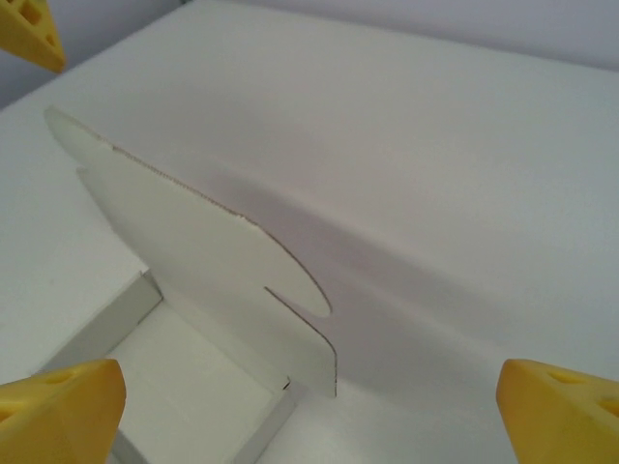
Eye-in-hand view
**Question:** So how far away from us is the point at (410, 333) in this picture? A rough figure will do.
**Answer:** 0.28 m

**Question:** Depth estimate for the point at (435, 95), please. A rough figure will do.
**Answer:** 0.45 m

**Question:** I'm trying to tell which is farther from the camera, the point at (178, 378) or the point at (452, 78).
**Answer:** the point at (452, 78)

